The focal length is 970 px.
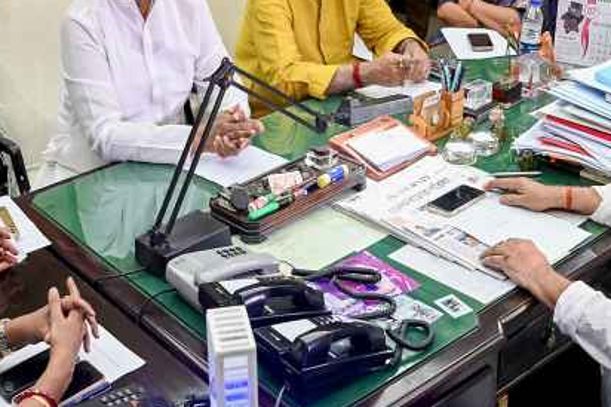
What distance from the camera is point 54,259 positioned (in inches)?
84.1

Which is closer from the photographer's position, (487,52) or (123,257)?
(123,257)

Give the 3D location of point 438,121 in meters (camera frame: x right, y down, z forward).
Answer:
(0.35, -0.22, 2.61)

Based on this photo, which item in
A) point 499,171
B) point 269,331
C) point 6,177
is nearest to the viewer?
point 269,331

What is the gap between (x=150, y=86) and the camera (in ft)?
9.08

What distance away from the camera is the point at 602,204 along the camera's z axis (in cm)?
225

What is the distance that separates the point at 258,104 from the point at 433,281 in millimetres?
1515

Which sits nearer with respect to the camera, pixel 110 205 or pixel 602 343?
pixel 602 343

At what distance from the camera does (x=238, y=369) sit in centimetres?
105

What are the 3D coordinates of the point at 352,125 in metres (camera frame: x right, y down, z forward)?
(0.13, -0.22, 2.73)

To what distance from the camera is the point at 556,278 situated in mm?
1968

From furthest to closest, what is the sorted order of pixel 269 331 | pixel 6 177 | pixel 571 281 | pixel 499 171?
pixel 6 177 → pixel 499 171 → pixel 571 281 → pixel 269 331

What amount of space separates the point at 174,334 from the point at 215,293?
119 mm

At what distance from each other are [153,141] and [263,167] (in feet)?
1.04

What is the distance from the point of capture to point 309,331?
1675mm

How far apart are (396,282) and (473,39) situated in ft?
5.01

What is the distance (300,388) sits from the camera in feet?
5.47

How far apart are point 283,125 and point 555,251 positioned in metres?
0.95

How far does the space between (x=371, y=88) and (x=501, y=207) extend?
82 cm

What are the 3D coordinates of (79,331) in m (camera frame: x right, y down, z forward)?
(-0.41, 0.23, 1.74)

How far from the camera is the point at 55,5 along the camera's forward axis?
3.22 meters

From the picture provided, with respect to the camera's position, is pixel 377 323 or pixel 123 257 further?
pixel 123 257

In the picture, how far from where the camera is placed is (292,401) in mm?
1674
